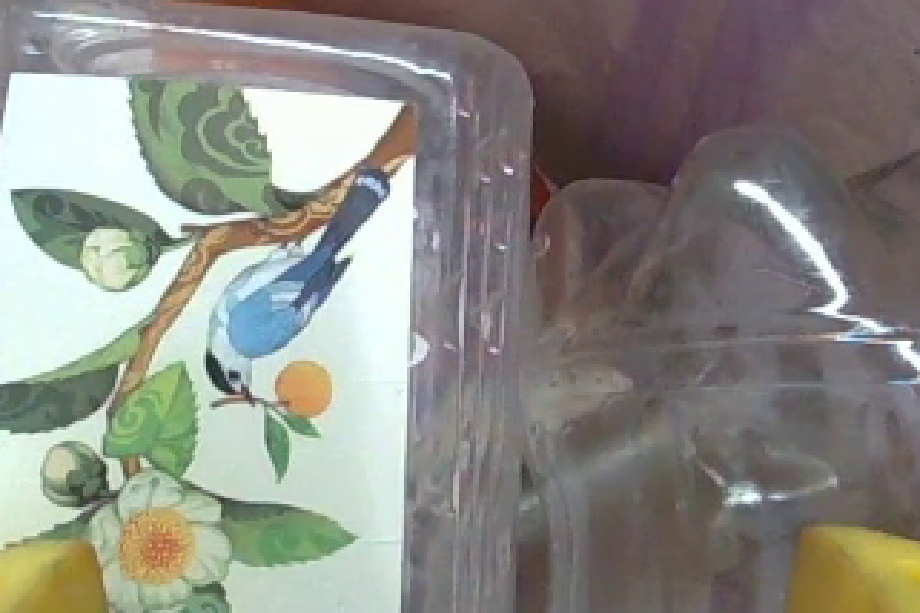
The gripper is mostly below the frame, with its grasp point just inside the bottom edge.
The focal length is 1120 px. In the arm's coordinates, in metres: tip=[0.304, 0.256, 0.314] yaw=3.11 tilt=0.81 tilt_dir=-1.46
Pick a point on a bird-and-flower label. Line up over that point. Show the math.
Bird-and-flower label: pixel (184, 393)
Where the gripper would land: (454, 590)
Gap right in the image ≈ -0.022 m
Gap up in the image ≈ 0.016 m
Image right, in the arm's axes = (cos(yaw), sin(yaw)) = (cos(3.11), sin(3.11)) = (-1.000, 0.032)
Image up, in the arm's axes = (-sin(yaw), cos(yaw)) = (-0.032, -1.000)
Move = gap right · image right + gap up · image up = -0.022 · (-1.000, 0.032) + 0.016 · (-0.032, -1.000) = (0.021, -0.017) m
Goal = tip + move = (0.304, 0.256) + (0.021, -0.017) = (0.325, 0.239) m
Length of the move = √(0.021² + (-0.017)²) = 0.027 m
Already lined up (within 0.02 m)? 0.027 ≥ 0.02, so no
